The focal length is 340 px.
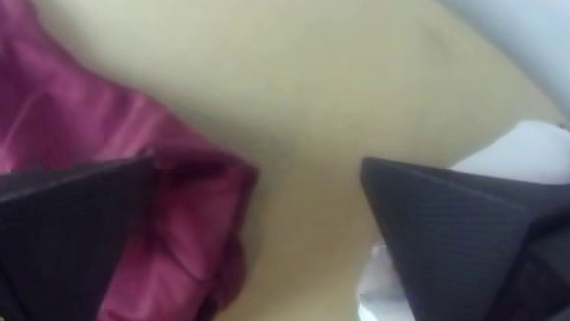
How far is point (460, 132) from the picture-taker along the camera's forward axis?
230mm

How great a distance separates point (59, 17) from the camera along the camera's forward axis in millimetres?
192

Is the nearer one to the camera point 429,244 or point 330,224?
point 429,244

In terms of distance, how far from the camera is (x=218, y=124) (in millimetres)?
203

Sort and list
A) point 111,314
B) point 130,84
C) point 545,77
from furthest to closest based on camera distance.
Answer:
point 545,77
point 130,84
point 111,314

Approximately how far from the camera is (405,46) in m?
0.23

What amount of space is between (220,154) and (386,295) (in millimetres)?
110

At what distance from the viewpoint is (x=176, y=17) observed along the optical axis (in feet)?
0.68

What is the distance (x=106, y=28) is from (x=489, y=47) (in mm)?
319

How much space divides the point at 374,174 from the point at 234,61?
14.1 centimetres

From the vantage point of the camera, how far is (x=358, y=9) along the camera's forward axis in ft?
0.76

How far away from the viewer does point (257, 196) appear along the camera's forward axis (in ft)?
0.66

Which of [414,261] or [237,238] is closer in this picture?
[414,261]

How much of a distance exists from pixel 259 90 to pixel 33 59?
155 millimetres

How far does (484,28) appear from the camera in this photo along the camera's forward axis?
13.72 inches

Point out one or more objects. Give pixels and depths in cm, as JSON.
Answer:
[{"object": "shirt", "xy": [74, 110], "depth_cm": 16.2}]

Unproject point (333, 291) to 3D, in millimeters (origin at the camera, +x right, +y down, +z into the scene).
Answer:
(31, 84, 200)

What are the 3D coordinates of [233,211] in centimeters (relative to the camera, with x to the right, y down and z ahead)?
(-2.7, 2.8, 17.8)
